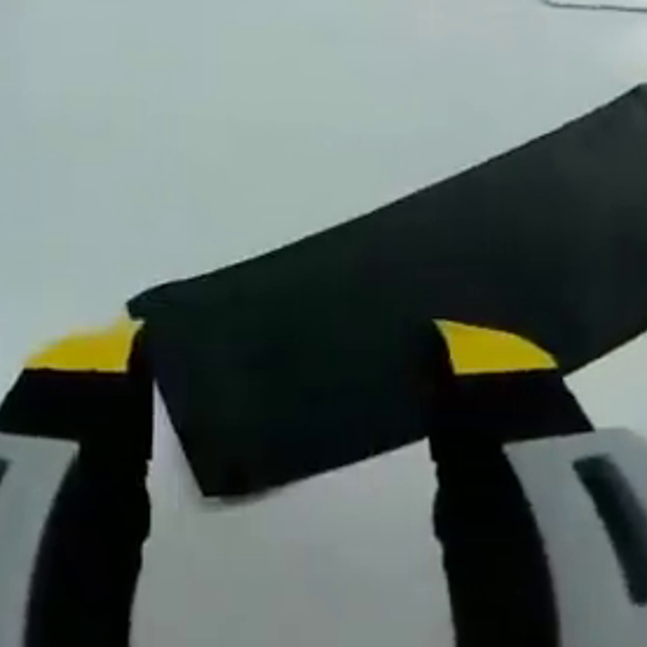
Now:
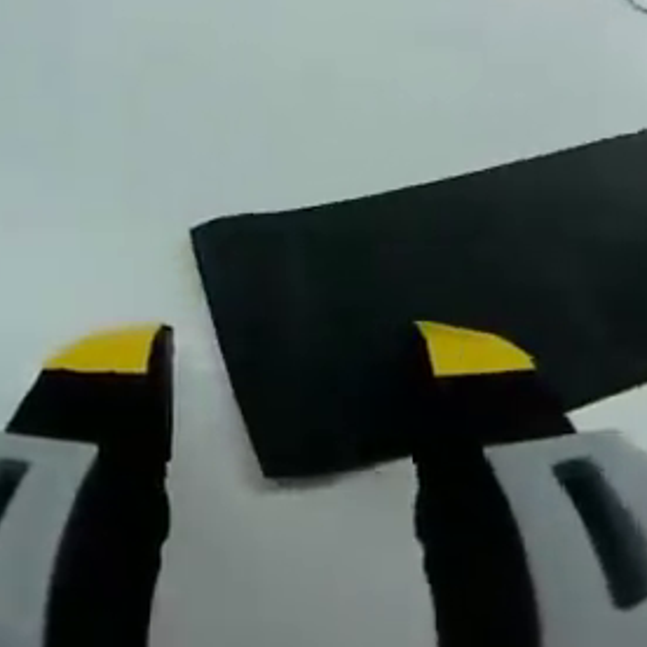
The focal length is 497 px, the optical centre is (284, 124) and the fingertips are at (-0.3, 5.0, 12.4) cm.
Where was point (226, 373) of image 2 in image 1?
[174, 435]
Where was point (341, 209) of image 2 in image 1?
[268, 260]
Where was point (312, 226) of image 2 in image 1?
[242, 282]
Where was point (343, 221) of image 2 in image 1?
[272, 272]
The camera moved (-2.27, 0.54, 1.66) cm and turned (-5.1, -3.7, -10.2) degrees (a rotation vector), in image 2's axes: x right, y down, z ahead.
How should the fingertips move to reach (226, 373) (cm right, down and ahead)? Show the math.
In image 1: (174, 435)
Lens distortion: too large to triangulate
Depth ≈ 13.2 cm
Right of the camera ≈ -1.7 cm
Down from the camera ≈ 7.3 cm
Offset = (right, down, depth) - fingertips = (-1.7, 7.3, 13.2) - (-0.3, 5.0, 12.4) = (-1.4, 2.3, 0.8) cm
Would closing now pinch that exact spot? no
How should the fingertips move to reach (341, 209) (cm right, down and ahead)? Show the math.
In image 1: (268, 260)
Lens distortion: small
With the camera's turn undone = (268, 260) rotated by (5.1, 3.7, 10.2) degrees = (281, 211)
Parallax in x = 281 - 341 = -60 px
Pixels from centre = 281 - 284 = -3 px
Depth = (focal length × move right - pixels from centre × move ahead) / parallax = (497 × (-2.27) - (-3) × 1.66) / (-60) = (-1128.19 - (-4.98)) / (-60) = -1123.21 / (-60) = 18.7 cm
Right of the camera = (x - centre x) × depth / focal length = (341 - 284) × 18.7 / 497 = 2.1 cm
Down from the camera = (y - centre y) × depth / focal length = (209 - 124) × 18.7 / 497 = 3.2 cm
Offset = (right, down, depth) - fingertips = (2.1, 3.2, 18.7) - (-0.3, 5.0, 12.4) = (2.4, -1.8, 6.3) cm
Would closing now pinch that exact spot? no
